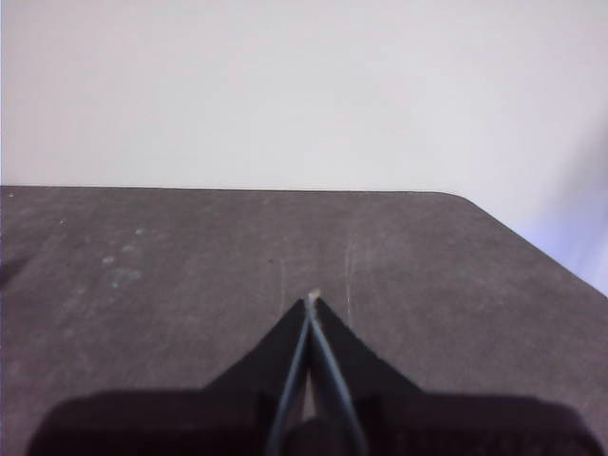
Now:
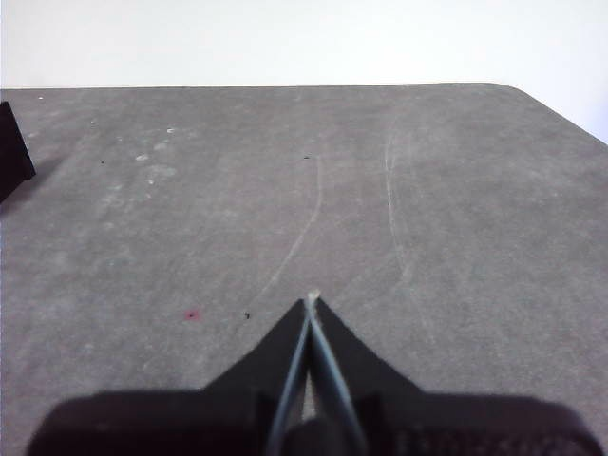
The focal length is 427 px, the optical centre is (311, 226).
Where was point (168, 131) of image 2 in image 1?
[137, 232]
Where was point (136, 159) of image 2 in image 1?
[102, 261]
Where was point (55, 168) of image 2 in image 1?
[19, 269]
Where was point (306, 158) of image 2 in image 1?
[270, 261]
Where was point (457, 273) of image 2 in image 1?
hidden
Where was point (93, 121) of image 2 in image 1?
[62, 220]
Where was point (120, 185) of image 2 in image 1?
[83, 289]
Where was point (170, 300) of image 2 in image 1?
hidden
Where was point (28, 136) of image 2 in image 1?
out of view
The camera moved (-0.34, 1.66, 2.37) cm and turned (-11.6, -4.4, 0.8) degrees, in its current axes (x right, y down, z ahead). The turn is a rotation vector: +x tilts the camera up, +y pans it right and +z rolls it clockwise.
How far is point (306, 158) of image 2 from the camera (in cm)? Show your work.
Match in image 1: (270, 261)
Lens distortion: small
With the camera's turn undone = (270, 261) rotated by (11.6, 4.4, -0.8) degrees = (303, 175)
Shift in y = 175 - 158 = 17 px
Pixels from centre = 175 - 226 = -51 px
Depth = (focal length × move down - pixels from centre × move ahead) / shift = (427 × 1.66 - (-51) × 2.37) / 17 = (708.82 - (-120.87)) / 17 = 829.69 / 17 = 48.8 cm
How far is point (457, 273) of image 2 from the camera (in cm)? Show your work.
Match in image 1: hidden, so can't triangulate
Depth ≈ 32.3 cm
